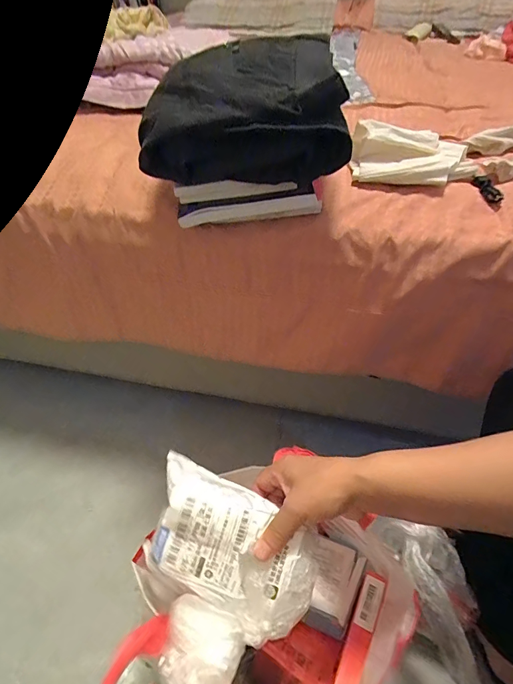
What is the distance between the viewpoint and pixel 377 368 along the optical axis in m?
0.570

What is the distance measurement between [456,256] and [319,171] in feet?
0.614

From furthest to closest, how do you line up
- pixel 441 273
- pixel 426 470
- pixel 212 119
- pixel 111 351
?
pixel 111 351 > pixel 441 273 > pixel 212 119 > pixel 426 470

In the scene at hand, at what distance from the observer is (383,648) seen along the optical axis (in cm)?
36.2

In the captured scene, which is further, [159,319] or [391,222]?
[159,319]

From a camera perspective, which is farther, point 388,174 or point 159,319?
point 159,319

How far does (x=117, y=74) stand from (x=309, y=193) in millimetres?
627

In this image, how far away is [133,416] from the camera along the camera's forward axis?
83.4 centimetres

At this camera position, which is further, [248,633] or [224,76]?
[224,76]

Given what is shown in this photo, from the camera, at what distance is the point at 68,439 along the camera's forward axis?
0.799 metres

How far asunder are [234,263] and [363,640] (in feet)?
1.537

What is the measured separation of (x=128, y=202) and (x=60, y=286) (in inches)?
7.66

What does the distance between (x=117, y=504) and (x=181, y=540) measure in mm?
426

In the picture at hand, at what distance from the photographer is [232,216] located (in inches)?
18.42

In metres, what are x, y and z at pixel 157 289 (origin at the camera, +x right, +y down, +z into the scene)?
(-0.148, -0.079, 0.566)

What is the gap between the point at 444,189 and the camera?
0.482 m

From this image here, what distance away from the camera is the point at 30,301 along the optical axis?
0.638 meters

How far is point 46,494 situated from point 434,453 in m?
0.727

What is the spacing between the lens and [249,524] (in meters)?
0.342

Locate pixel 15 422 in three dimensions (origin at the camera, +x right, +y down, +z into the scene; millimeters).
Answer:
(-536, 180, 838)

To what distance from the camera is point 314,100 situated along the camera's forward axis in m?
0.386

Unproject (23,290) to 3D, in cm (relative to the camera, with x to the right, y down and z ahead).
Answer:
(-38.8, -8.6, 62.7)

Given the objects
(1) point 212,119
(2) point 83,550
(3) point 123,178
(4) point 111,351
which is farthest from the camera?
(4) point 111,351
